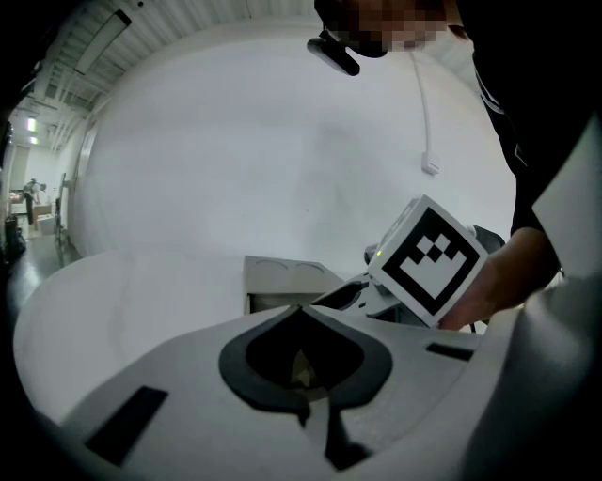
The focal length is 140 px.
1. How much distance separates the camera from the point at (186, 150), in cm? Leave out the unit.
52.9
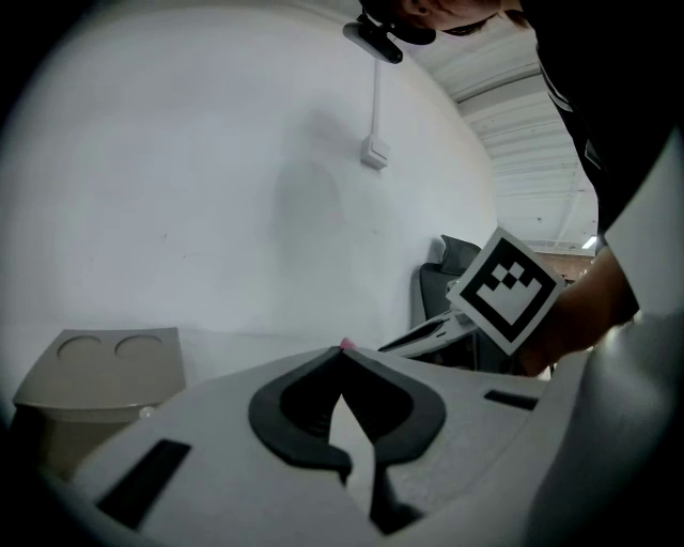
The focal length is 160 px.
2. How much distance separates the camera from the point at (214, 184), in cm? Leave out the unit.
27.4
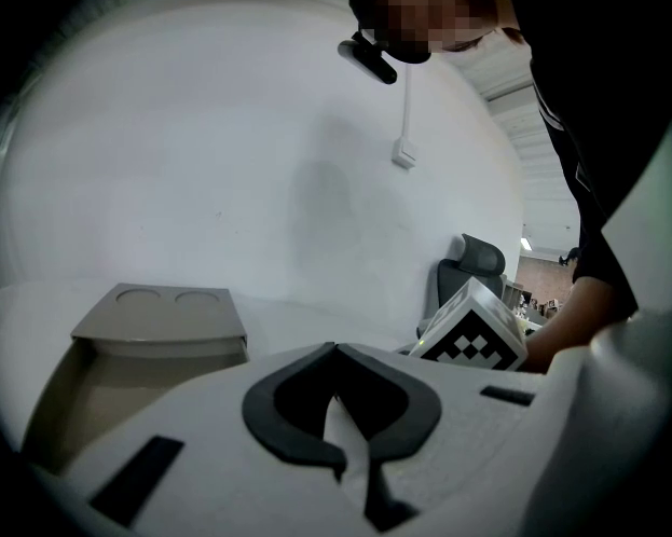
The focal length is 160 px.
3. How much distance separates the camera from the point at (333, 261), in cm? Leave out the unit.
49.8
